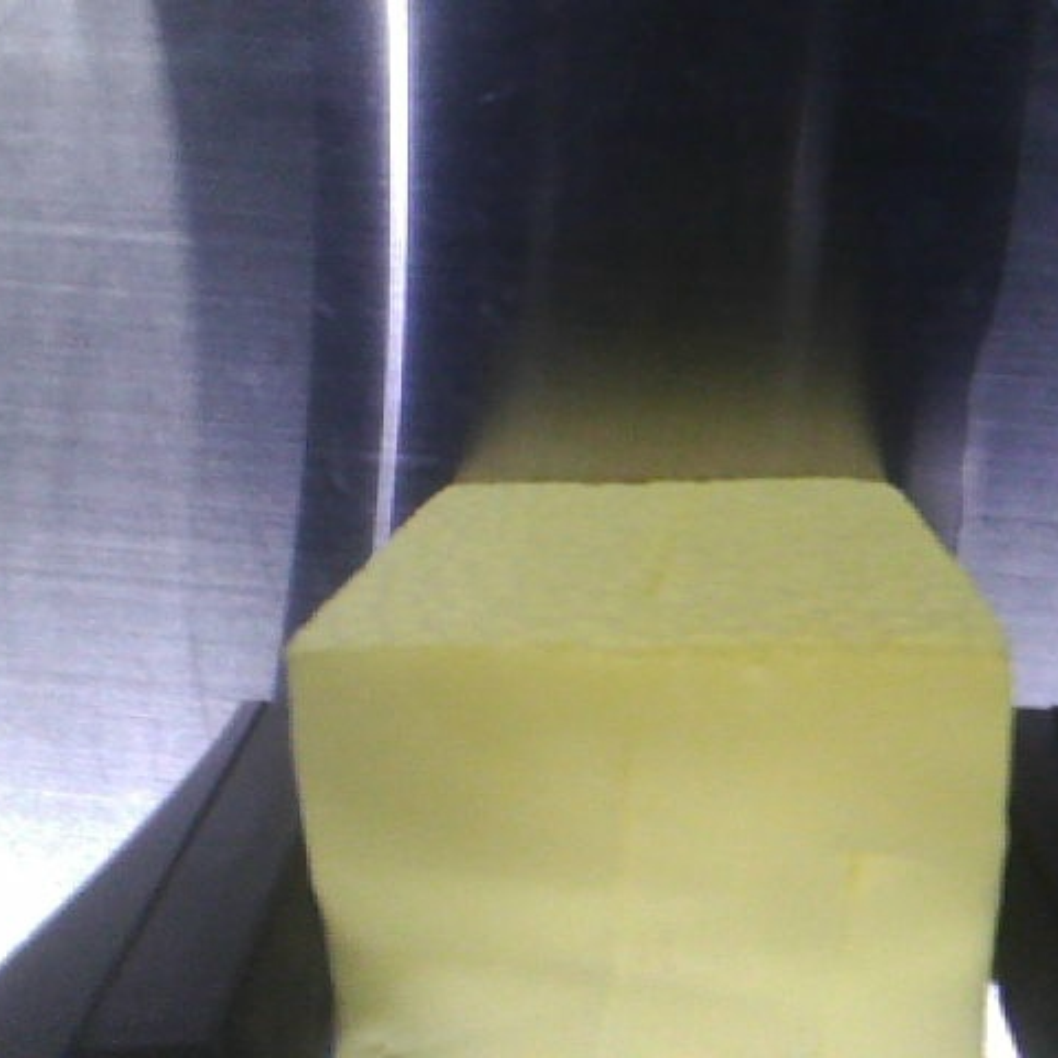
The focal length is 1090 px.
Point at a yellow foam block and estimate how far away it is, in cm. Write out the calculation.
Pixel: (653, 750)
Endpoints: (300, 768), (1006, 768)
Size in pixels = 1006 - 300 = 706 px
Real size: about 5.1 cm
Depth = focal length * real size / size in pixels = 1090 * 5.1 / 706 = 7.9 cm
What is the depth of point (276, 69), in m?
0.130
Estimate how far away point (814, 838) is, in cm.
7.8
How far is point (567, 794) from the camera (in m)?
0.078
